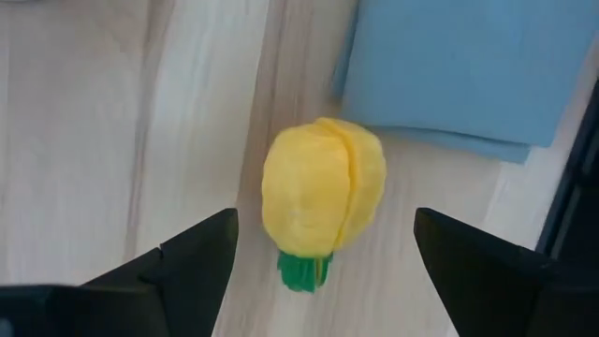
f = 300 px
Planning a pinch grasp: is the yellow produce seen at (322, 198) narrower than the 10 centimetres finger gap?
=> Yes.
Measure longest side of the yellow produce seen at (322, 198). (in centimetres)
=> The physical length of the yellow produce seen at (322, 198) comes to roughly 7.6 centimetres.
